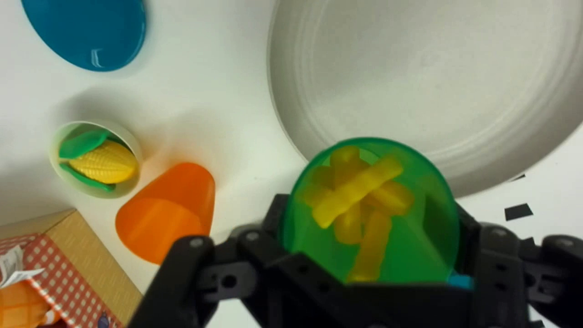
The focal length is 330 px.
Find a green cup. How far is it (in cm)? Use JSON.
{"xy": [410, 259], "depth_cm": 15.0}
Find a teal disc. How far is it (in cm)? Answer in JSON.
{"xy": [91, 37], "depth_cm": 27.4}
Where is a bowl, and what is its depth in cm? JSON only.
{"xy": [95, 124], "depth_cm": 28.6}
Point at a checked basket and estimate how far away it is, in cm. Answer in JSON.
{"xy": [91, 269], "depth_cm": 37.1}
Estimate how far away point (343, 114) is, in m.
0.30
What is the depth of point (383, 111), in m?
0.29
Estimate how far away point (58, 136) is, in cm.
29.5
